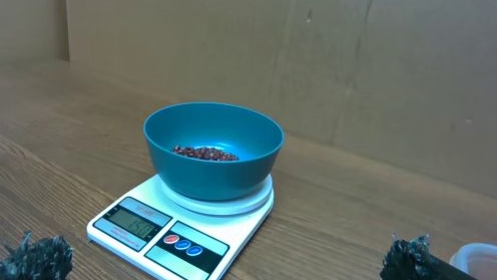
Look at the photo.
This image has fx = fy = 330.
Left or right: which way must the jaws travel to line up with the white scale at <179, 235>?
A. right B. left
B
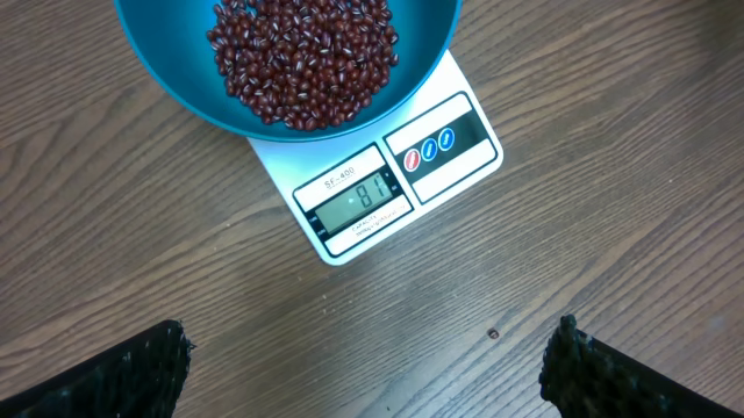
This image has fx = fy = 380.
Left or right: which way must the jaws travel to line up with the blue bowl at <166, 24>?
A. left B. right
A
